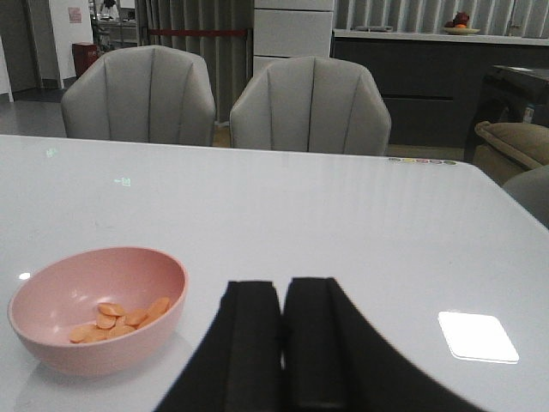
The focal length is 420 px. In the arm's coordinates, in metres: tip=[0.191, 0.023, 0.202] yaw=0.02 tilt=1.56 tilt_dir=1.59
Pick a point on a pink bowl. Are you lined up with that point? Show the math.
Pink bowl: pixel (57, 300)
Going straight down, the gripper lands: below the image
Offset right in the image ~ -0.183 m
Offset up in the image ~ 0.200 m
Image right, in the arm's axes = (cos(yaw), sin(yaw)) = (cos(0.02), sin(0.02)) = (1.000, 0.020)
Image up, in the arm's axes = (-sin(yaw), cos(yaw)) = (-0.020, 1.000)
Move = offset right * image right + offset up * image up = -0.183 * (1.000, 0.020) + 0.200 * (-0.020, 1.000) = (-0.187, 0.196) m
Target = tip + move = (0.191, 0.023) + (-0.187, 0.196) = (0.004, 0.219) m
Distance to move = sqrt((-0.187)**2 + 0.196**2) = 0.271 m
Lined up (within 0.02 m)? 0.271 >= 0.02, so no
